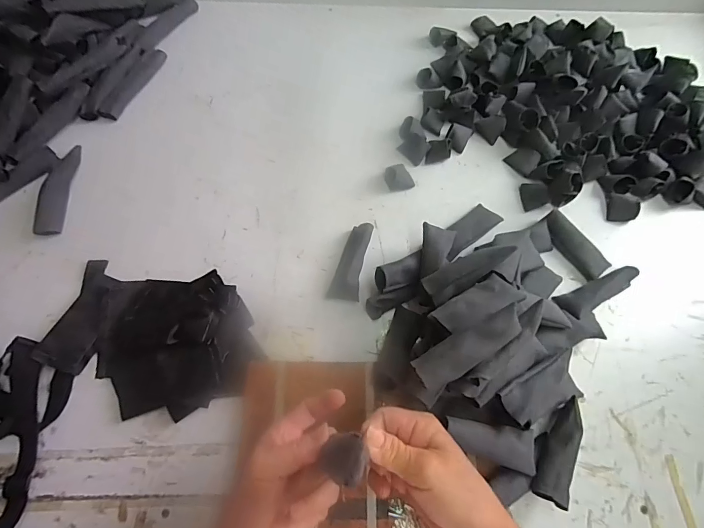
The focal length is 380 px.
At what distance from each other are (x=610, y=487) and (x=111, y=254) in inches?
25.65

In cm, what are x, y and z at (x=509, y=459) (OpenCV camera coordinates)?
(15.6, 19.3, 37.1)

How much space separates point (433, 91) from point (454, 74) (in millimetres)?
43

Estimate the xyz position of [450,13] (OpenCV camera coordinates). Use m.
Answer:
(0.192, -0.487, 0.729)

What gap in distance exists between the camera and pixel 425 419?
28.9cm

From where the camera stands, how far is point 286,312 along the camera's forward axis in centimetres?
47.0

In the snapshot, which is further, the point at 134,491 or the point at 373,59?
the point at 373,59

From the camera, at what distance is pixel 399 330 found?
453 millimetres

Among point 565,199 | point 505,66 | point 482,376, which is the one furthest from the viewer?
point 505,66

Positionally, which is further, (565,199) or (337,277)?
(565,199)

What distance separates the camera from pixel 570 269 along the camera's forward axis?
1.678ft

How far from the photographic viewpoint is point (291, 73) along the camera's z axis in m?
0.637

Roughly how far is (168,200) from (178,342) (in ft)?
0.692

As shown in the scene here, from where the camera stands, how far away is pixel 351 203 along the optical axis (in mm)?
542

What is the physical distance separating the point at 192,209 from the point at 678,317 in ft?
2.184

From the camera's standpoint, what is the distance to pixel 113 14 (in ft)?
2.096

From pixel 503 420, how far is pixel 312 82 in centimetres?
57.0

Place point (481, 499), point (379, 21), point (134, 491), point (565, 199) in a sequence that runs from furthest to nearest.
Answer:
point (379, 21) > point (565, 199) > point (134, 491) > point (481, 499)

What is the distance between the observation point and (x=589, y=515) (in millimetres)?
395

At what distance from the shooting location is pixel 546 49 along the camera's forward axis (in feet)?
2.171

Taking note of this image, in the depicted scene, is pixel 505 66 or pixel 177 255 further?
pixel 505 66

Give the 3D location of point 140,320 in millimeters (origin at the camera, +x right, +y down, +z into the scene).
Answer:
(-255, 68, 452)

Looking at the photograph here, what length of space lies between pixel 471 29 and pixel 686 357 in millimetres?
631
